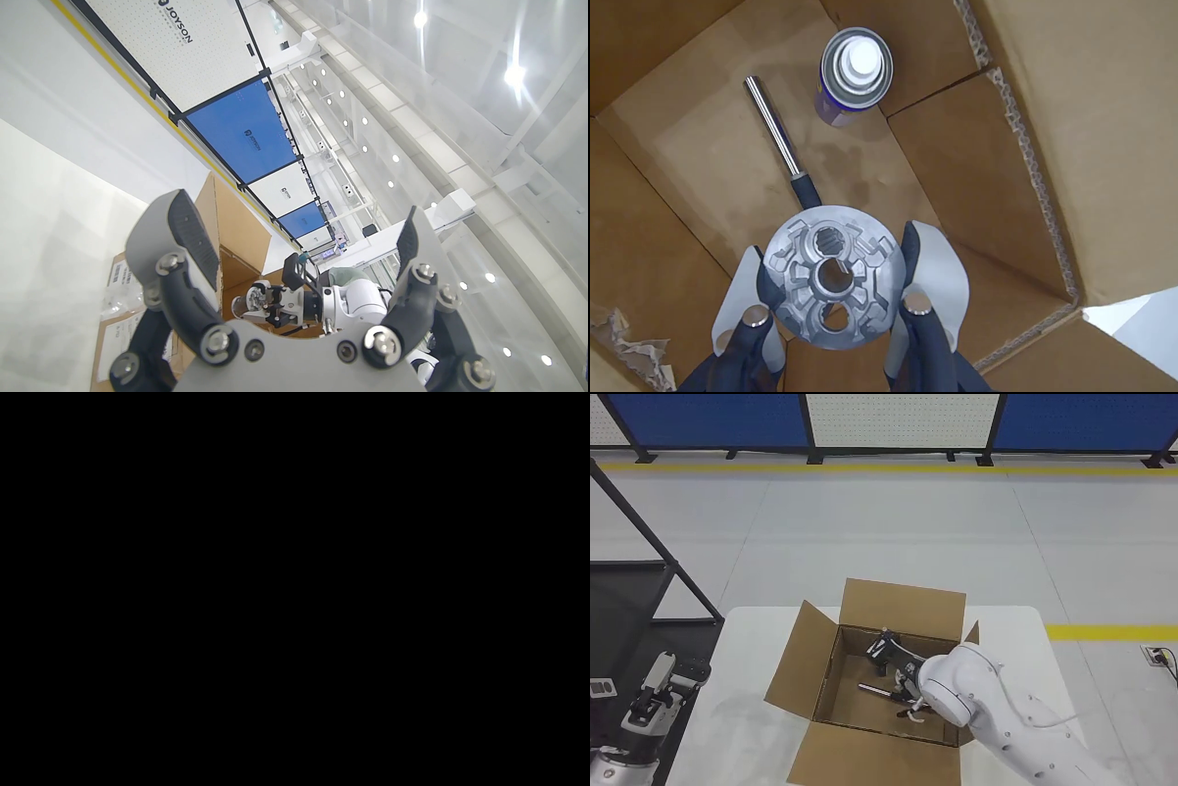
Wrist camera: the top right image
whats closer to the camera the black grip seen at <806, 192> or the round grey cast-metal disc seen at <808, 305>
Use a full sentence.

Looking at the black grip seen at <806, 192> and the round grey cast-metal disc seen at <808, 305>, what sits nearer the lens is the round grey cast-metal disc.

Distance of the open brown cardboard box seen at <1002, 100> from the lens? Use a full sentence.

The open brown cardboard box seen at <1002, 100> lies at roughly 11.6 cm from the camera.

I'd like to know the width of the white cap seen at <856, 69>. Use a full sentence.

The estimated width of the white cap seen at <856, 69> is 2.3 cm.

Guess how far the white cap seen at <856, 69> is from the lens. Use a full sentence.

Seen from the camera, the white cap seen at <856, 69> lies at a depth of 14.8 cm.

